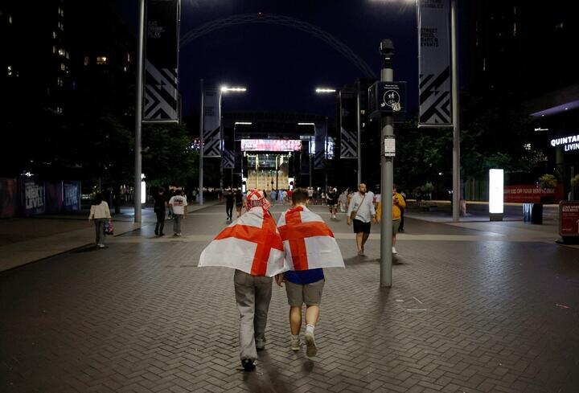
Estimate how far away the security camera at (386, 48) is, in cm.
861.7
